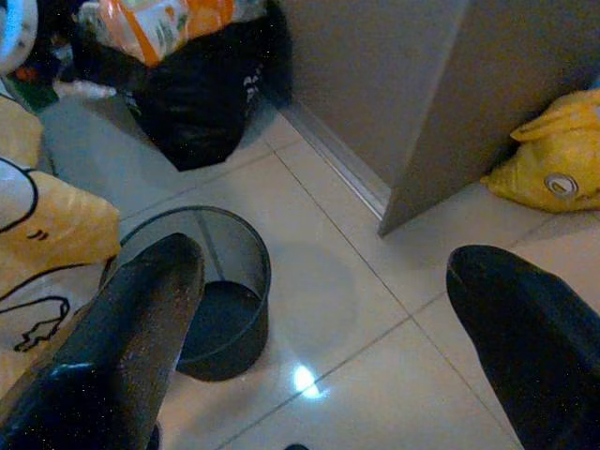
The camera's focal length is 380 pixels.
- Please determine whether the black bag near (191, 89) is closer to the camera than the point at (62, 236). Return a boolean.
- false
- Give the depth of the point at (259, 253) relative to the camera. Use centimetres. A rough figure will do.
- 62 centimetres
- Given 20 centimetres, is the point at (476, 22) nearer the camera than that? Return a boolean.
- false
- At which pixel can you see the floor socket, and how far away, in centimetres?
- no floor socket in view
